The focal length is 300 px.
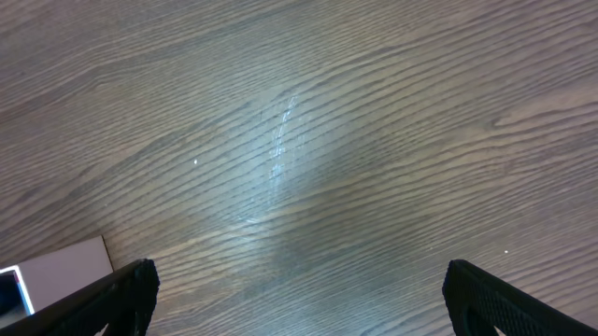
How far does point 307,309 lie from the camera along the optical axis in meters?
0.33

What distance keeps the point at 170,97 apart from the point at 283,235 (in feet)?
0.65

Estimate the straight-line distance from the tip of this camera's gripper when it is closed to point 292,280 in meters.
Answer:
0.26

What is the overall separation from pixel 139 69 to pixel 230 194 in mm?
174

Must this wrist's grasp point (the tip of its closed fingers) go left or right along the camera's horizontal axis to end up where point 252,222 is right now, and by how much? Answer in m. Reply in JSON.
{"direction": "left", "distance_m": 0.048}

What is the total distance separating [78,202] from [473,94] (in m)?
0.46

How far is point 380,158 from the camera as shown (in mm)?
333

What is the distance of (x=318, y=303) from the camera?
0.33m

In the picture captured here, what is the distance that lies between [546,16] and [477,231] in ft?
0.81

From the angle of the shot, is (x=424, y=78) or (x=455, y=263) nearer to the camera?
(x=455, y=263)

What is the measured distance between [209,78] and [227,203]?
14.0 centimetres

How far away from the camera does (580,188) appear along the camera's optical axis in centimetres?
32.8

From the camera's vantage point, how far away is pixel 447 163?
0.33 m

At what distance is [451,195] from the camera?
33.1 cm

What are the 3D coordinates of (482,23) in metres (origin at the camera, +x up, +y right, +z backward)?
(0.158, 0.206, -0.331)

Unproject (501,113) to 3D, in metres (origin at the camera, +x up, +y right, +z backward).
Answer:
(0.059, 0.225, -0.330)

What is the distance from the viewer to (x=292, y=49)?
0.34m

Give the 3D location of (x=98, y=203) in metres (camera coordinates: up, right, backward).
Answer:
(-0.041, -0.223, -0.339)

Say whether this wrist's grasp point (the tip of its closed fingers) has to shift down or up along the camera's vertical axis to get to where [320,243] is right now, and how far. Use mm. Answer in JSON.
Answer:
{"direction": "down", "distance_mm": 49}

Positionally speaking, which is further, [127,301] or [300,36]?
[300,36]

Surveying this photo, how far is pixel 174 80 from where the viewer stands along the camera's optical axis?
13.30 inches

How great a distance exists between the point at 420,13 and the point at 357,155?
0.566 feet

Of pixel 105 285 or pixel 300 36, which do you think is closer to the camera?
pixel 105 285

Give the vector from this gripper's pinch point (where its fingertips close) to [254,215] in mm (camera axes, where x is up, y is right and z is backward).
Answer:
(-19, -46, -240)

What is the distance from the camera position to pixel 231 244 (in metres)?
0.34
